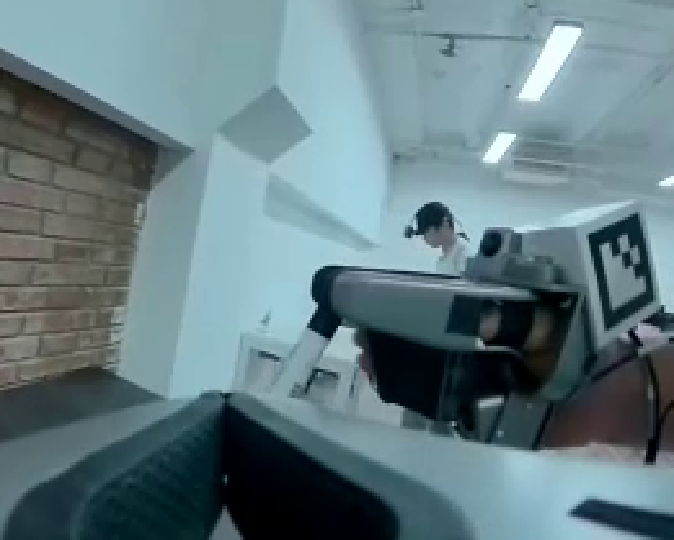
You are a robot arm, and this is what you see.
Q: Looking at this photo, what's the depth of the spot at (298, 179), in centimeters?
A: The spot at (298, 179) sits about 190.4 cm away.
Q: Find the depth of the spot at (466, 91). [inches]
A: 157.4 in, roughly.
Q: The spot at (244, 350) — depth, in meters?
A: Somewhere near 1.871 m.
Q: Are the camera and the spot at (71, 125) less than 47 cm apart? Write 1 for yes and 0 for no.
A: 0
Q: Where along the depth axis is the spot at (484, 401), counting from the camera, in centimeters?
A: The spot at (484, 401) sits about 22.9 cm away.
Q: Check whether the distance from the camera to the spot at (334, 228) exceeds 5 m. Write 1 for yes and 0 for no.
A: 0
